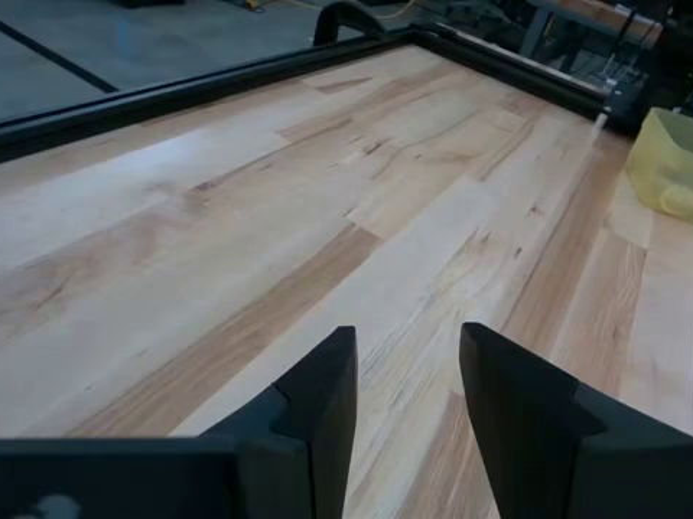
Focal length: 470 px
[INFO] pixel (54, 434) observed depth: 19.1 cm
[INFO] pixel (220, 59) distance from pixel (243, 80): 200.5 cm
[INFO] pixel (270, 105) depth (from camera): 45.7 cm
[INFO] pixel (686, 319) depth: 34.1 cm
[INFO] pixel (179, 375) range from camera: 22.2 cm
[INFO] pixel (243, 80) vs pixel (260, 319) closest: pixel (260, 319)
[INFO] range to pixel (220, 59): 224.9 cm
